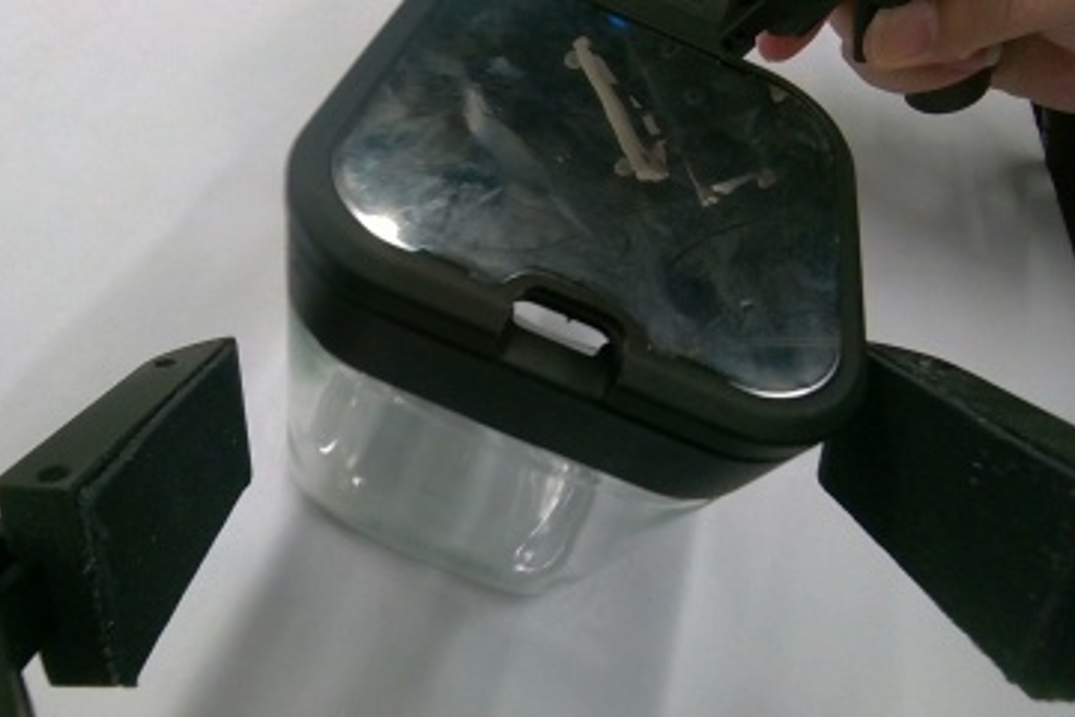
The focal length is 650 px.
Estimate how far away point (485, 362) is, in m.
0.075
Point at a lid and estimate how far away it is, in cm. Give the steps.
Pixel: (571, 183)
Opposite edges: (328, 107), (857, 312)
Apparent span = sqrt((857 - 328)**2 + (312 - 107)**2) = 567 px
Real span ~ 7.5 cm
Depth = focal length * real span / apparent span = 650 * 7.5 / 567 = 8.6 cm
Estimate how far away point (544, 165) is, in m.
0.088
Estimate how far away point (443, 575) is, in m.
0.138
